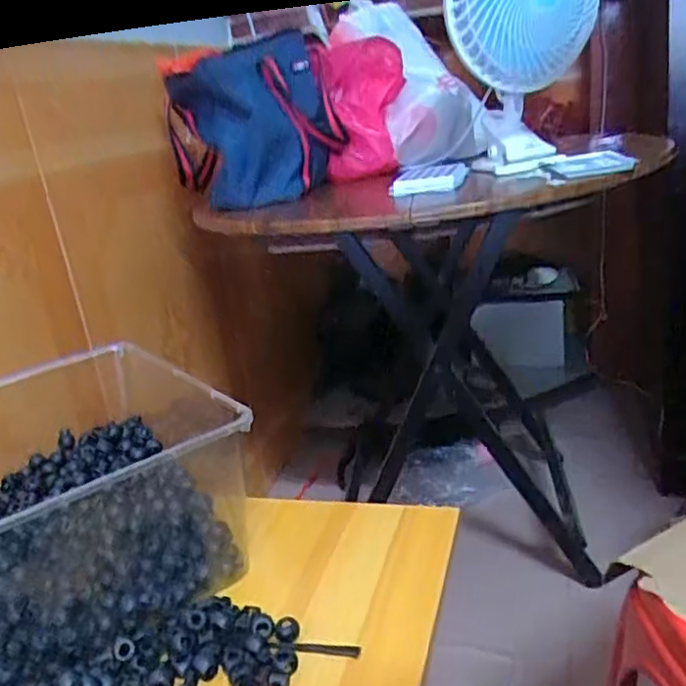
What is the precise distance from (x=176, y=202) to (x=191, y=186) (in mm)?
101

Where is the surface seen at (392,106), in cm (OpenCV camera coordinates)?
(7.3, -34.9, 99.4)

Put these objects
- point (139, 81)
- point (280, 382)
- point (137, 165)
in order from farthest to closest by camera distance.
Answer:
1. point (280, 382)
2. point (137, 165)
3. point (139, 81)

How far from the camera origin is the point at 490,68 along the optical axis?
2.733 feet

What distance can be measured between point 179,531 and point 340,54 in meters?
0.70

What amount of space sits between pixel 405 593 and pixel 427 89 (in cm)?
76.3

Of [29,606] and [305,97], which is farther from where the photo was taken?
[305,97]

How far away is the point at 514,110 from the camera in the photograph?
91.1 cm

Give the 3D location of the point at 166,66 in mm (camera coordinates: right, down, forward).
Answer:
(-235, -368, 895)

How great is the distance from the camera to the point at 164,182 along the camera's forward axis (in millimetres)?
1085

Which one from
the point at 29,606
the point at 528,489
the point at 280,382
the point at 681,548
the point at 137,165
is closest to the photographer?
the point at 29,606

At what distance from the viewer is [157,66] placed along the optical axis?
902 millimetres

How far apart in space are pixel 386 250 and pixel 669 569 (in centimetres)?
83.6

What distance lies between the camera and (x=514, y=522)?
139.9cm

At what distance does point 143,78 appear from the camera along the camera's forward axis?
924 mm

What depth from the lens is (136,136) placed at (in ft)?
3.26

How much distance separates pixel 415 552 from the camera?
0.56 m

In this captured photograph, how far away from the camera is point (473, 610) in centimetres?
112.2

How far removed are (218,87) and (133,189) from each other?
0.817 ft

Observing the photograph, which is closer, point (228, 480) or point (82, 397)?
point (228, 480)

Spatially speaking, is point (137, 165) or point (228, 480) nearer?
point (228, 480)

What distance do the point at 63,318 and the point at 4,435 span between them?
0.19 meters

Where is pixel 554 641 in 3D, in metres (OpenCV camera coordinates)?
(0.342, 0.483, 1.090)
